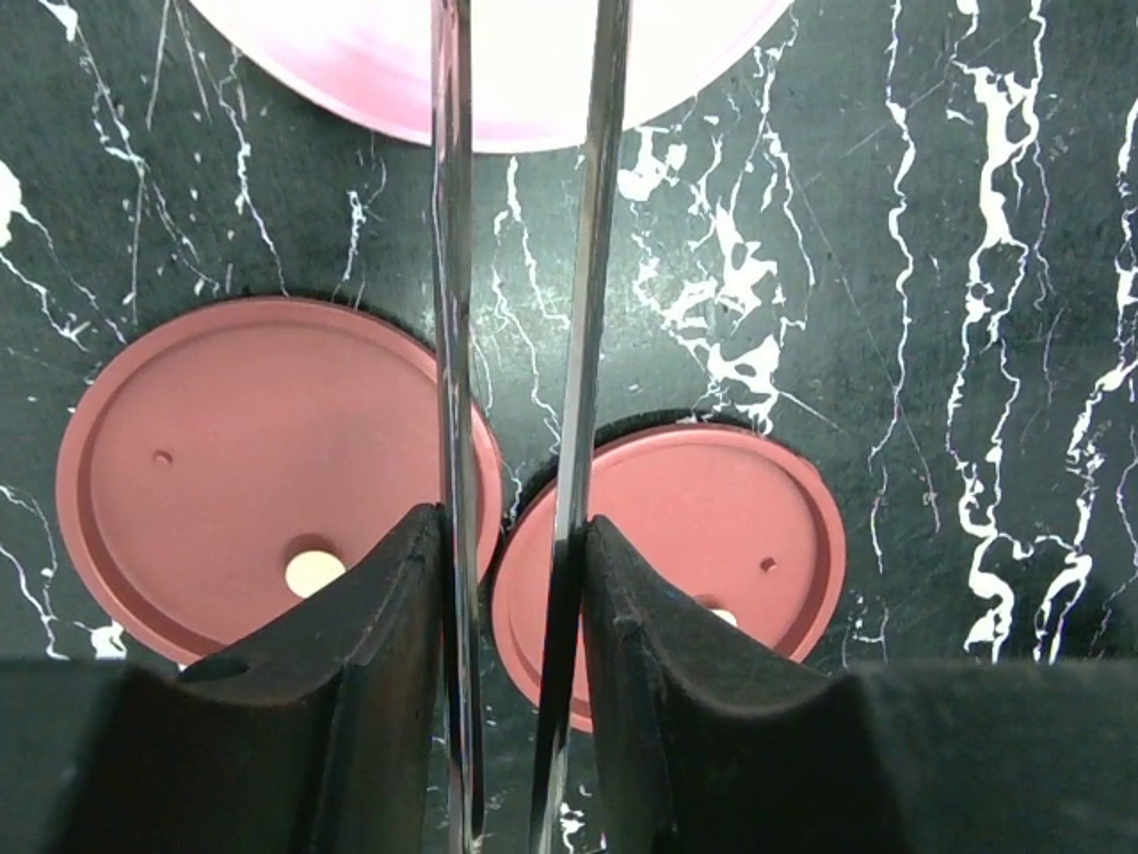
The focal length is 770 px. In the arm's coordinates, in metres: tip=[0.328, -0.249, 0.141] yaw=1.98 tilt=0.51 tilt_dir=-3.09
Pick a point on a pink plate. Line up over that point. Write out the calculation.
Pink plate: pixel (345, 52)
Going straight down, the gripper lands at: (448, 350)
Gap right in the picture ~ -0.026 m
Gap up in the picture ~ 0.089 m
Picture right, in the arm's axes = (cos(yaw), sin(yaw)) = (cos(1.98), sin(1.98)) = (-0.398, 0.917)
Picture up, in the arm's axes = (-sin(yaw), cos(yaw)) = (-0.917, -0.398)
Move = gap right * picture right + gap up * picture up = -0.026 * (-0.398, 0.917) + 0.089 * (-0.917, -0.398) = (-0.071, -0.059) m
Target = tip + move = (0.328, -0.249) + (-0.071, -0.059) = (0.257, -0.308) m
Length of the move = sqrt((-0.071)**2 + (-0.059)**2) = 0.092 m
Lined up to begin with (within 0.02 m)? 0.092 >= 0.02, so no
